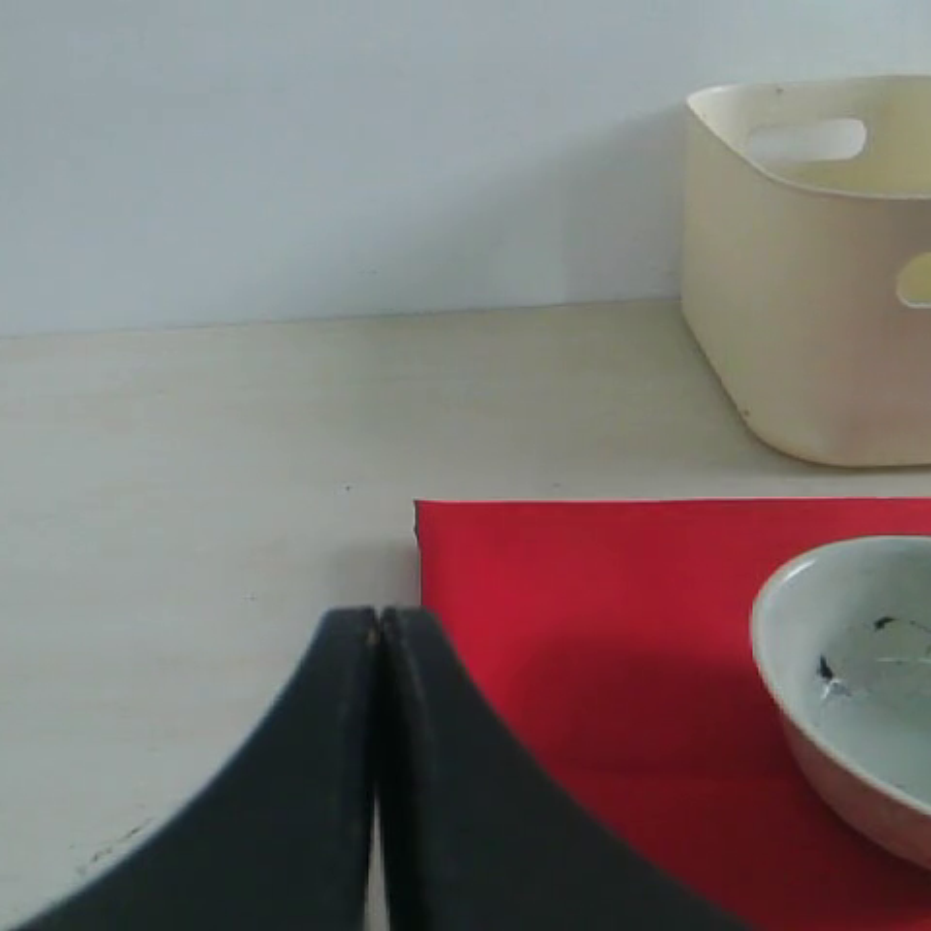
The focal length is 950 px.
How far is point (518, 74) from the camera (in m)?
0.618
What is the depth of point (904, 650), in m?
0.341
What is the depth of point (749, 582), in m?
0.407
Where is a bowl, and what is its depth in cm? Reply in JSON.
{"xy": [895, 679], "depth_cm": 34.1}
